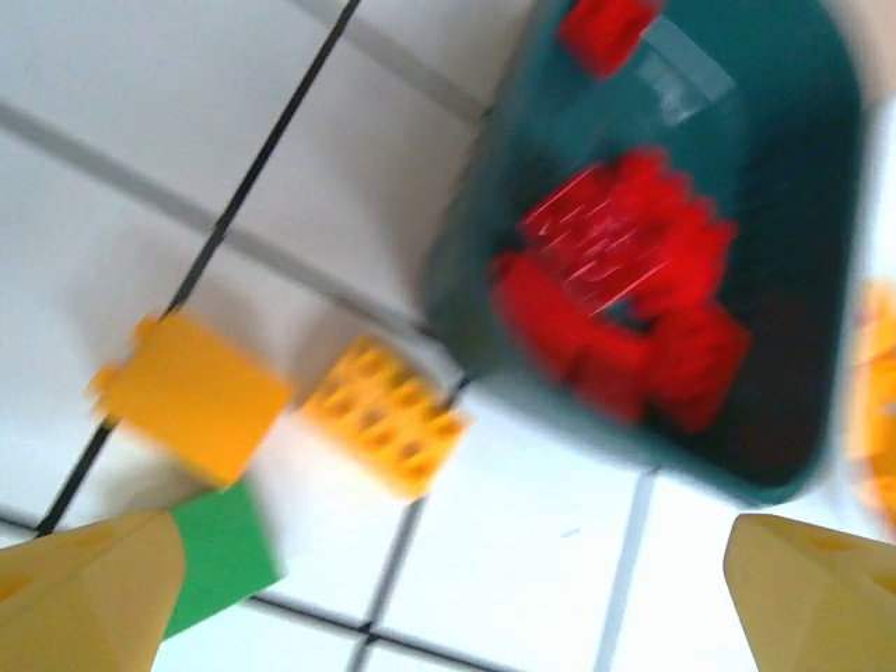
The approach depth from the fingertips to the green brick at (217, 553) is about 4 centimetres.
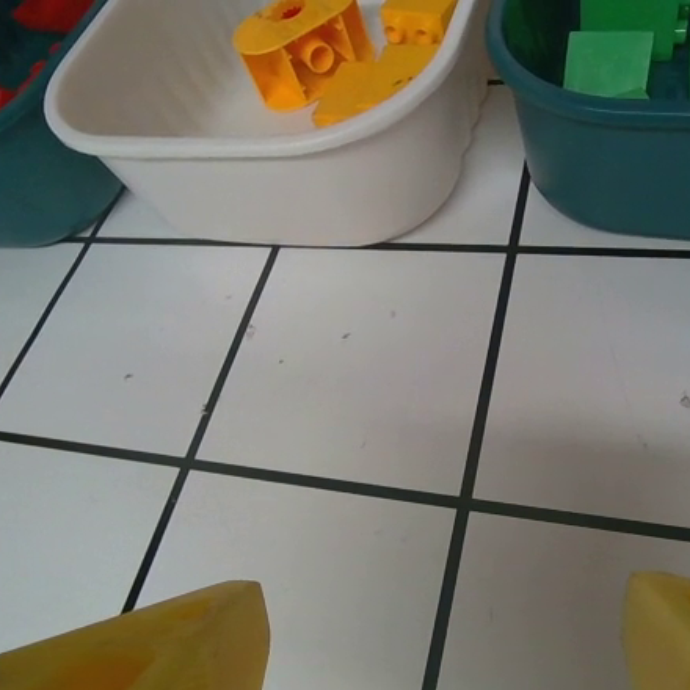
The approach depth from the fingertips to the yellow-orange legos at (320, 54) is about 26 centimetres.
